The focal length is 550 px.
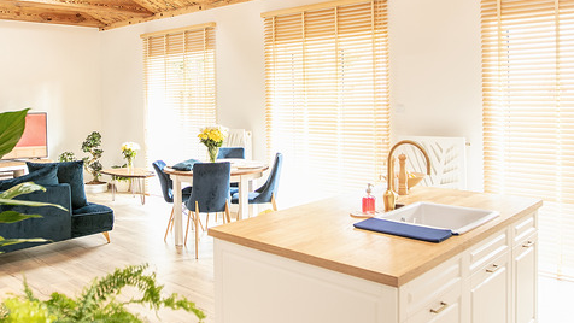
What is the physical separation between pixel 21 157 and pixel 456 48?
6402mm

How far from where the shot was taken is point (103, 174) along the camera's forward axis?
843cm

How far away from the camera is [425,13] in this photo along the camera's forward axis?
15.9 ft

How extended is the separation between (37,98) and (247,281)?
720 centimetres

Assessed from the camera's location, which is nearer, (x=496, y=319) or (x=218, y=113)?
(x=496, y=319)

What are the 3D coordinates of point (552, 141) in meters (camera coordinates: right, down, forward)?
(2.04, -0.15, 4.20)

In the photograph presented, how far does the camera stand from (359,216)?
2.64 m

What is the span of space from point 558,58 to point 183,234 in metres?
3.79

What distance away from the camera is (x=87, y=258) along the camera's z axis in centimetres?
500

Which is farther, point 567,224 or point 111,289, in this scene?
point 567,224

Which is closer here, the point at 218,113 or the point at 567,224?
the point at 567,224

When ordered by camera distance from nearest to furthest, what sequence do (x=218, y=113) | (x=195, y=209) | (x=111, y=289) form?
1. (x=111, y=289)
2. (x=195, y=209)
3. (x=218, y=113)

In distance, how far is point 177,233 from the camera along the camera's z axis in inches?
206

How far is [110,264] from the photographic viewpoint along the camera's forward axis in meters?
4.82

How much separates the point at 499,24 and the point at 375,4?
126 cm

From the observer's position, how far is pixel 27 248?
5192 millimetres

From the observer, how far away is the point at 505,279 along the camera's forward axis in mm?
2608

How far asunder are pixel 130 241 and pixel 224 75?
2.37 metres

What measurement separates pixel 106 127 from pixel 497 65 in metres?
6.42

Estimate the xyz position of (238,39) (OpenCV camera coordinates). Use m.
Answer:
(-0.59, -1.48, 6.56)

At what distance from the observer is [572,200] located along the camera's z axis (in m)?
4.15

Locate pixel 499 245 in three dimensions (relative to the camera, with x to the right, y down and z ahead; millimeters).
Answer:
(983, 386, 2545)

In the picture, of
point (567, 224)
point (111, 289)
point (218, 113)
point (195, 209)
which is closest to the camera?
point (111, 289)
